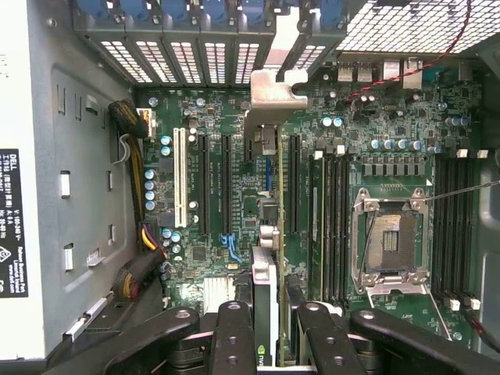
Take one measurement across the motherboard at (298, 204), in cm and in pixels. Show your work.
True size ≈ 31.8 cm
Endpoints: (146, 198), (476, 212)
Apparent size = √((476 - 146)² + (212 - 198)²) = 330 px
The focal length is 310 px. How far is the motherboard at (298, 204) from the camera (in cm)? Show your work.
Depth = focal length · true size / apparent size = 310 · 31.8 / 330 = 29.9 cm
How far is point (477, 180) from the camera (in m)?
0.30
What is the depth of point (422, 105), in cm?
29.2
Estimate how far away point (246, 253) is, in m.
0.29
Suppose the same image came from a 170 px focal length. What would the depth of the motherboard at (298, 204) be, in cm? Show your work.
Depth = focal length · true size / apparent size = 170 · 31.8 / 330 = 16.4 cm
